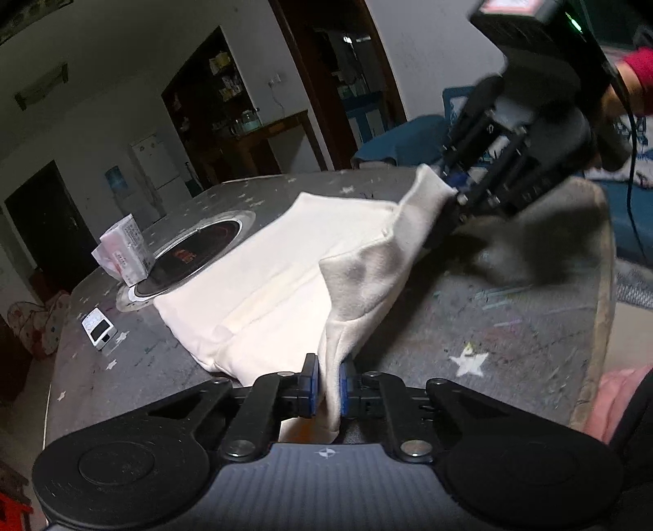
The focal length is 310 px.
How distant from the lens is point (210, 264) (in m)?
0.43

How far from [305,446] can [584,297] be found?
0.21 metres

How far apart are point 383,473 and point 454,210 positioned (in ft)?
0.57

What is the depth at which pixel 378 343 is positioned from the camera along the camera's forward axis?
0.20 m

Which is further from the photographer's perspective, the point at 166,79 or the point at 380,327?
the point at 166,79

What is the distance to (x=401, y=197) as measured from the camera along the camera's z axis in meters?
0.38

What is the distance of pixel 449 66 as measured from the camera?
1346 mm

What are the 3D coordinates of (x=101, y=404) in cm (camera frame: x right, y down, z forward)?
(-24.3, 12.5, 24.0)

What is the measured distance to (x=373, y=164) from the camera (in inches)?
49.52

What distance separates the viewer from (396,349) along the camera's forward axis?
19.0 centimetres

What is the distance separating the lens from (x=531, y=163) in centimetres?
13.3

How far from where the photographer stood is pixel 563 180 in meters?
0.12

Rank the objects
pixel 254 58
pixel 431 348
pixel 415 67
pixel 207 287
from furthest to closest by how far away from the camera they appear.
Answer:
pixel 254 58 > pixel 415 67 > pixel 207 287 > pixel 431 348

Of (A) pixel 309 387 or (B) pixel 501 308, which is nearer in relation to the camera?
(A) pixel 309 387

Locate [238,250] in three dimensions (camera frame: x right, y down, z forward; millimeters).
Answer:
(-121, -50, 397)

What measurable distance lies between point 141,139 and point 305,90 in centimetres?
283.7

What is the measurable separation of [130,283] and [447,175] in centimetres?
56.5

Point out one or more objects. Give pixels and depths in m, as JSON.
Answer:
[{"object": "worktop", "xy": [510, 327], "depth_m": 0.167}, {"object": "round inset cooktop", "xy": [192, 253], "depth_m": 0.509}]
